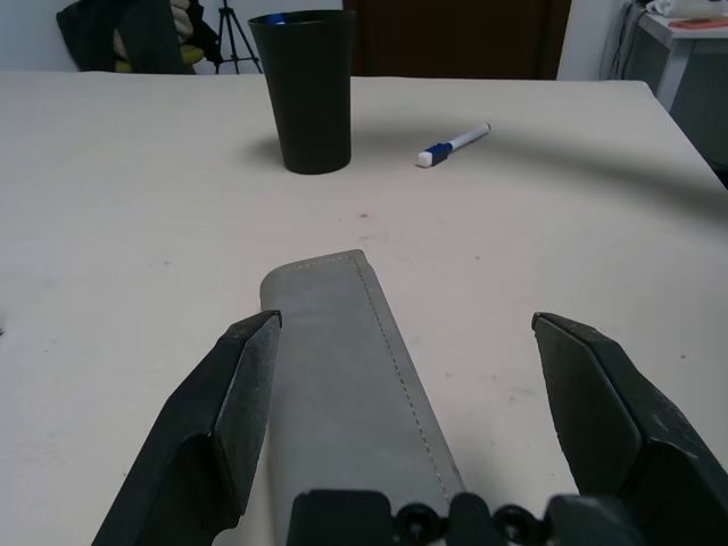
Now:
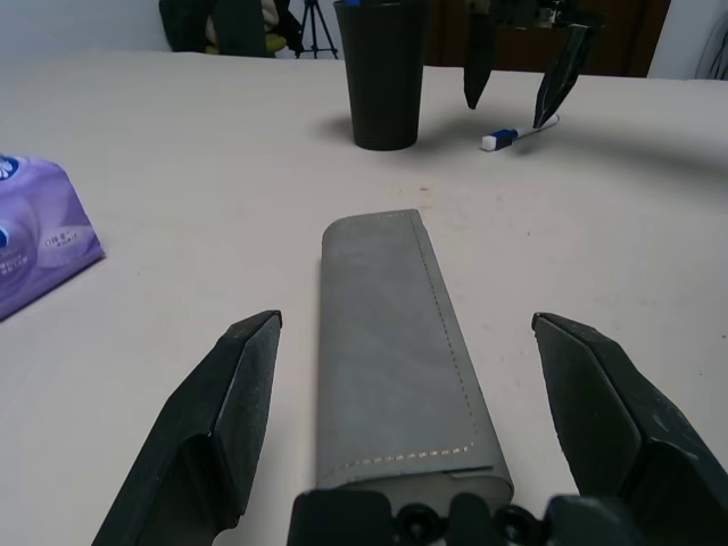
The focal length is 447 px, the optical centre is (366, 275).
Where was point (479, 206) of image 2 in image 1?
[423, 230]
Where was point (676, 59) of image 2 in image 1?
[581, 57]
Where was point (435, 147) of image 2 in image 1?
[369, 165]
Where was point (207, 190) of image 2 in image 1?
[125, 235]
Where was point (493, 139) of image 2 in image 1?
[428, 155]
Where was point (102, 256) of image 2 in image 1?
[2, 332]
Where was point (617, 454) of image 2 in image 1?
on the gripper
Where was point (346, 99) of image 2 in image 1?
[272, 122]
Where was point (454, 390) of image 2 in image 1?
[428, 474]
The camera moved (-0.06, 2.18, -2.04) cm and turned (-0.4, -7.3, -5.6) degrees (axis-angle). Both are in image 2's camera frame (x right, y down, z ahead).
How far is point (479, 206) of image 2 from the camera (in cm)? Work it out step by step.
In image 1: (423, 230)
Lens distortion: small
Without the rotation = (423, 230) rotated by (0.4, 7.3, 5.6) degrees = (487, 234)
Disparity in y = 234 - 206 = 28 px
Pixels from centre = 234 - 275 = -41 px
Depth = (focal length * move down - pixels from centre * move ahead) / disparity = (447 * 2.18 - (-41) * (-2.04)) / 28 = (974.46 - 83.64) / 28 = 890.82 / 28 = 31.8 cm
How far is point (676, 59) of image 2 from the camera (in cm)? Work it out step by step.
In image 1: (581, 57)
Lens distortion: small
Without the rotation = (581, 57) rotated by (0.4, 7.3, 5.6) degrees = (680, 63)
Disparity in x = 680 - 676 = 4 px, too small to triangulate
Depth ≈ 182.1 cm
